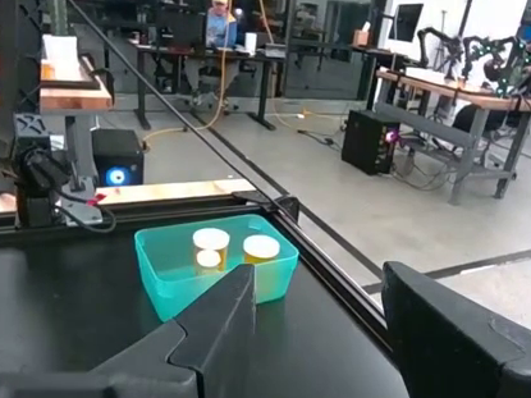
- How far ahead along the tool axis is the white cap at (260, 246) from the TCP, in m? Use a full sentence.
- Depth-wise, along the approach, the white cap at (260, 246) lies in front of the fingers by 0.391 meters.
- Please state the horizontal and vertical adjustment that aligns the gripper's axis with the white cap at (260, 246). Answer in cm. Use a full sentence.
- The alignment correction needed for the white cap at (260, 246) in the tool frame is 4.7 centimeters left and 17.3 centimeters down.
